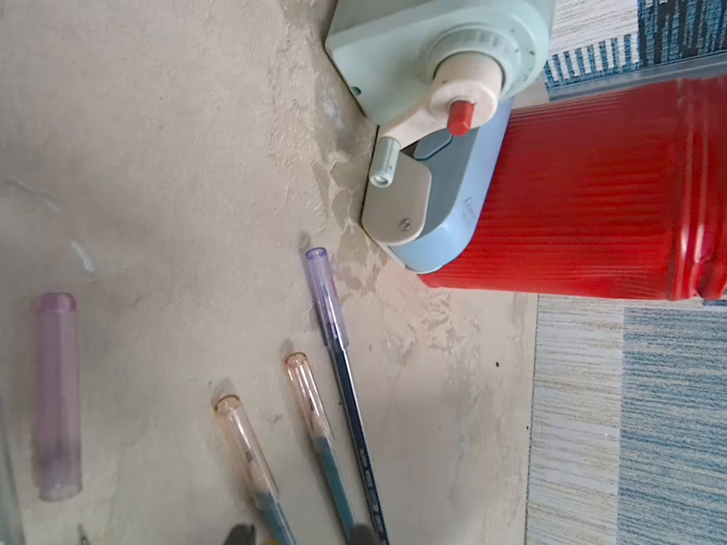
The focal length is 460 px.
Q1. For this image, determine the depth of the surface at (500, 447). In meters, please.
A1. It's about 0.506 meters away.

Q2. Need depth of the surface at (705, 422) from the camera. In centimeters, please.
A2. It's 62.9 centimeters away.

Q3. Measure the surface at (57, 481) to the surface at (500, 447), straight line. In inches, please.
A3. That's roughly 18.7 inches.

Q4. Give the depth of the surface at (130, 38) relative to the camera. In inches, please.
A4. That's 5.0 inches.

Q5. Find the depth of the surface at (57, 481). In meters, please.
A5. The surface at (57, 481) sits about 0.102 meters away.

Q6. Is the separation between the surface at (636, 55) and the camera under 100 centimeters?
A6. Yes.

